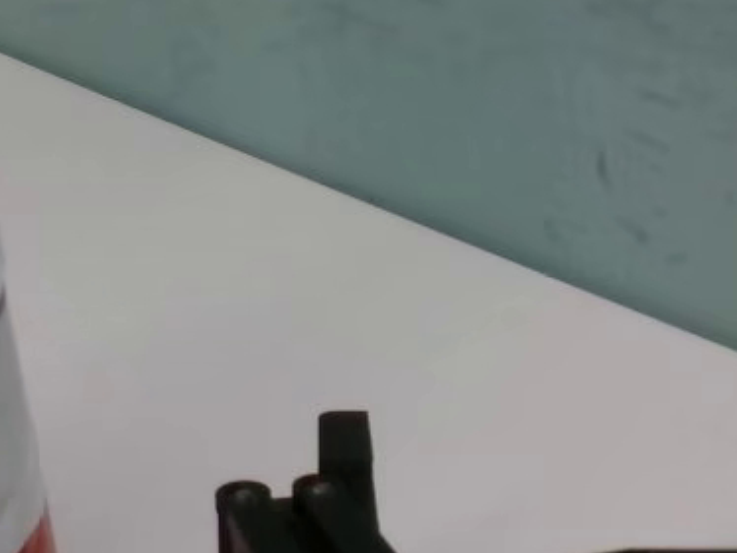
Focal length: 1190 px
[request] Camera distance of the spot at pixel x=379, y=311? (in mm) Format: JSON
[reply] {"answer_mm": 421}
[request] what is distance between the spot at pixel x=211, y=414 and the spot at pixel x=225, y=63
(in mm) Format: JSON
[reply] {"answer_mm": 238}
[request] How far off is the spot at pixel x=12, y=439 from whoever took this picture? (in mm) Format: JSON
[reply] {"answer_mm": 168}
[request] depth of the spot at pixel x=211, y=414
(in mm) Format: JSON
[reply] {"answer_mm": 367}
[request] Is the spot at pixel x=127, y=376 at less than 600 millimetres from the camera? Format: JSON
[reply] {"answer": true}
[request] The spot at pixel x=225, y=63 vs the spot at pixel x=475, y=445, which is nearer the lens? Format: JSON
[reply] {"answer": "spot at pixel x=475, y=445"}
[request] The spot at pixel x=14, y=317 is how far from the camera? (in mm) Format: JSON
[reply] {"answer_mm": 425}
